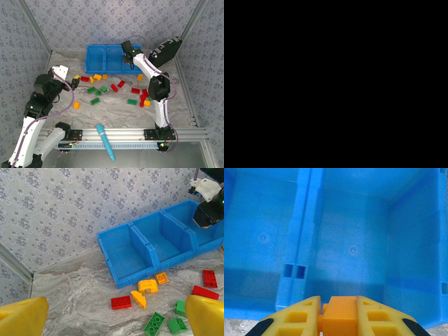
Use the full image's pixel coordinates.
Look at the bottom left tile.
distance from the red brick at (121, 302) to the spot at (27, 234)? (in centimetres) 47.2 centimeters
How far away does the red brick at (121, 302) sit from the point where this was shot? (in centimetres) 44.2 centimeters
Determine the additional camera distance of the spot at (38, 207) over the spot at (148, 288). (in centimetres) 8.4 centimeters
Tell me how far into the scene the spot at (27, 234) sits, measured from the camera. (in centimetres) 57.2 centimeters
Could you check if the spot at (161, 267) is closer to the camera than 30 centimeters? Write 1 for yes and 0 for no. 0
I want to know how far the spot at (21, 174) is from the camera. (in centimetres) 44.8 centimeters
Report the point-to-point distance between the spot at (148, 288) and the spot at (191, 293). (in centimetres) 13.4 centimeters
